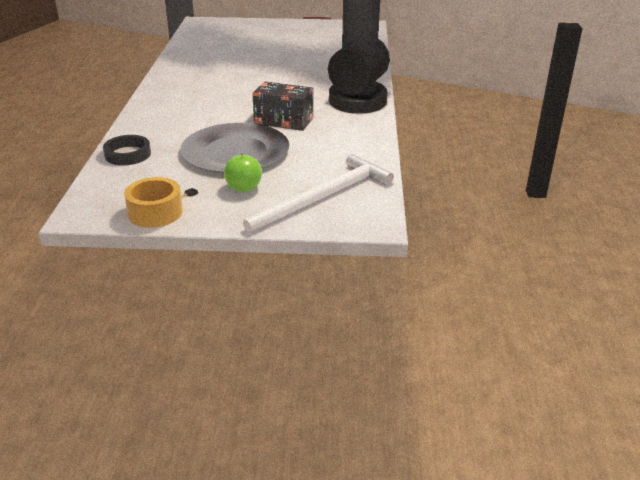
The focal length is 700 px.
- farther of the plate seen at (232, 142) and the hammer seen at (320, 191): the plate
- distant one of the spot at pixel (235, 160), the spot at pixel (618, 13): the spot at pixel (618, 13)
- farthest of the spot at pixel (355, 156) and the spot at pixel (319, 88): the spot at pixel (319, 88)
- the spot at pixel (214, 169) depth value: 1.42 m
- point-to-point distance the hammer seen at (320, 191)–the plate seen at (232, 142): 0.31 m
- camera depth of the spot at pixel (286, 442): 1.96 m
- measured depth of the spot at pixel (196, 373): 2.18 m
